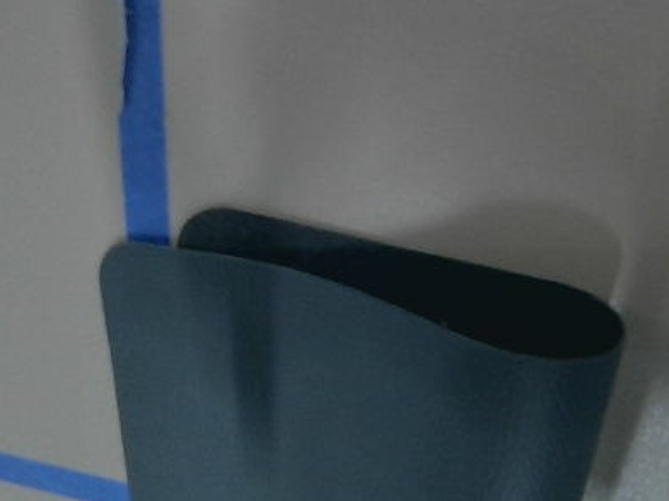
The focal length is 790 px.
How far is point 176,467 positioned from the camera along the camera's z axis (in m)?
0.187

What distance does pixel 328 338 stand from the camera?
6.21 inches

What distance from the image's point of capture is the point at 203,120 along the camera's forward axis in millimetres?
153

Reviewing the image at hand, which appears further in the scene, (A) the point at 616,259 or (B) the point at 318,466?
(B) the point at 318,466

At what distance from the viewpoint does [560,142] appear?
0.137 meters

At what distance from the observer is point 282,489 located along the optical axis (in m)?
0.179

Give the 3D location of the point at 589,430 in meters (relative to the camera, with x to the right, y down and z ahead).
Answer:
(0.048, 0.034, 0.149)

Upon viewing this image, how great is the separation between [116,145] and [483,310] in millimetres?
81

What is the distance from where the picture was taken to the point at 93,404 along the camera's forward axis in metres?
0.195

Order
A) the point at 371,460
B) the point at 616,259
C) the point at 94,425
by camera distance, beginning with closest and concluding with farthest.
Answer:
the point at 616,259, the point at 371,460, the point at 94,425

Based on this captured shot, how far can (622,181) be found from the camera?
0.137 m

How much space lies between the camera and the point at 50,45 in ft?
0.506

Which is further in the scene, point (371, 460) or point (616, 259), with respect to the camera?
point (371, 460)

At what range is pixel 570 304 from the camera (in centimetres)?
14.8

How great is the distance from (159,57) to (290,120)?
0.028m

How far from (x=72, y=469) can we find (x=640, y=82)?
0.543 feet

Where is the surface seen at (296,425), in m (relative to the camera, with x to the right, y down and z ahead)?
(-0.008, 0.038, 0.170)

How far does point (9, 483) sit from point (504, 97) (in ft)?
0.552

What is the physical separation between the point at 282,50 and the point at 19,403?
11.9cm

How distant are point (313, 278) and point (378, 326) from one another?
0.62 inches

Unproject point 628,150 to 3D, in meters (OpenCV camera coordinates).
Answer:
(0.050, -0.017, 0.134)

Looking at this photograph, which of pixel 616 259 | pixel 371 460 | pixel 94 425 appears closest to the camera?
pixel 616 259

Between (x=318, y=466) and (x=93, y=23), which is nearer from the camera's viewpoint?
(x=93, y=23)
